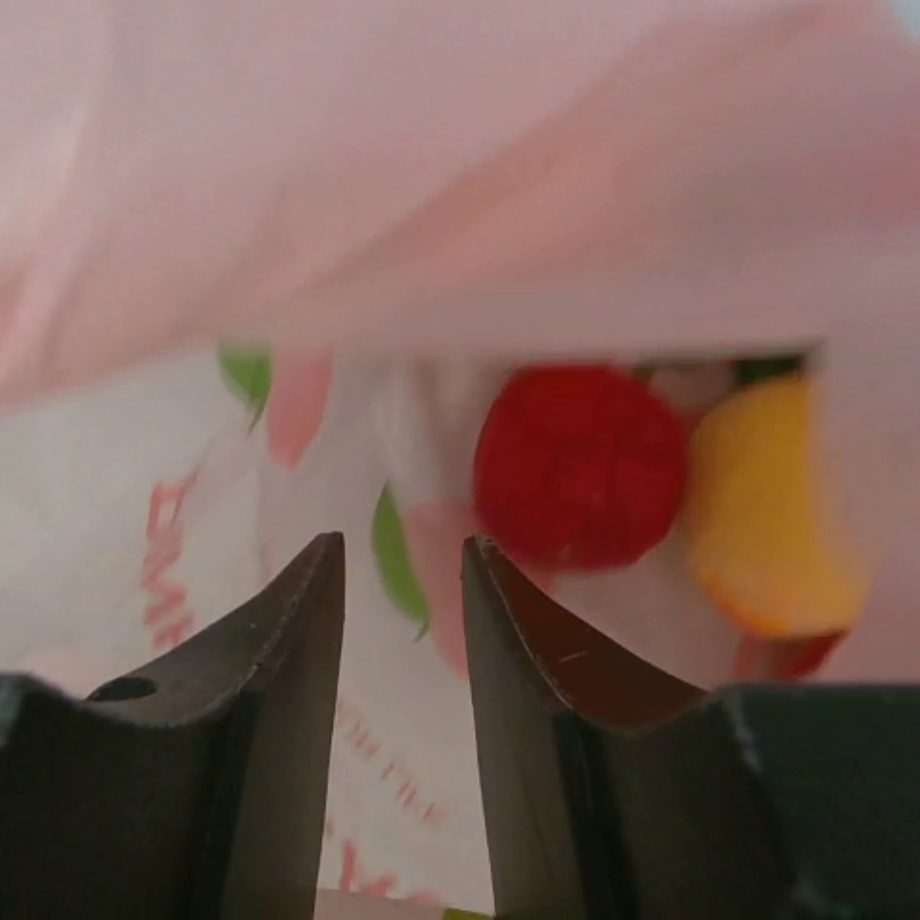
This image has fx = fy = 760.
Toward which side edge of the image should the red fruit at (581, 466) be moved to line up with the gripper? -> left
To widen the gripper's gap from the yellow-orange fruit at (763, 508), is a move to the left or to the right needed? -> left
